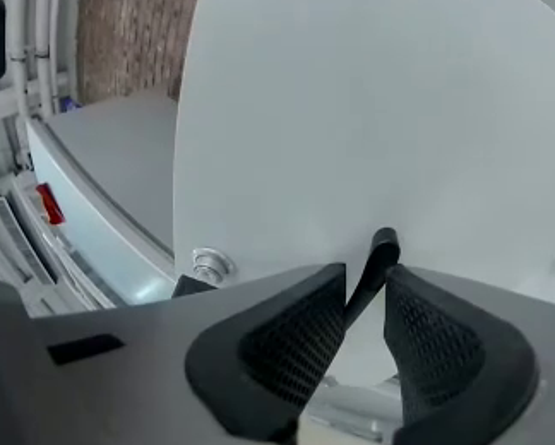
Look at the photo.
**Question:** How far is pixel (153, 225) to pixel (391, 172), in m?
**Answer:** 0.649 m.

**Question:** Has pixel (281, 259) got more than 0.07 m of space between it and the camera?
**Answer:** Yes.

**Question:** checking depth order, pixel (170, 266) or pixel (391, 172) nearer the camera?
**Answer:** Pixel (391, 172).

